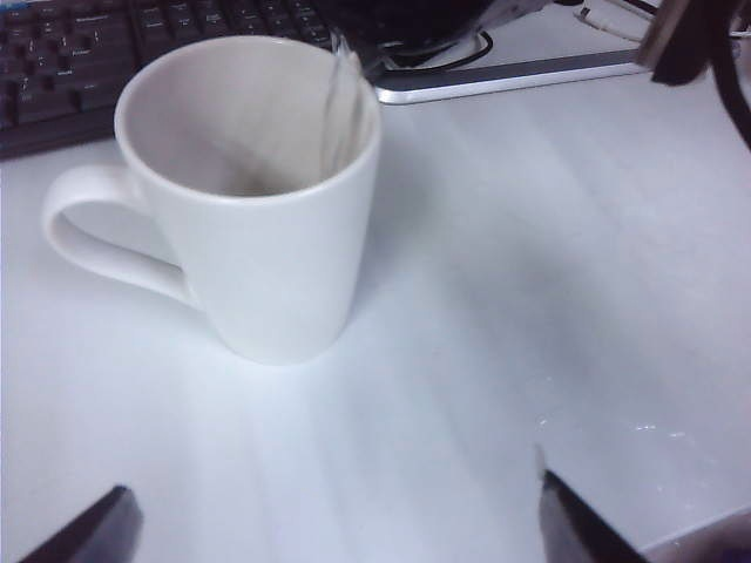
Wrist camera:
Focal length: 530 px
1. If the end effector travels 20 centimeters straight along where it's pointed, does it stop short of the dark keyboard at pixel (72, 59)? Write 1 for yes and 0 for no.
1
2. The dark keyboard at pixel (72, 59), left of the hand or right of it?
Left, as far as I can tell.
3. My hand camera: how far up or down to the dark keyboard at pixel (72, 59) from my aim? (Unit: cm) No need to be exact.
Nudge it 4 centimeters up.
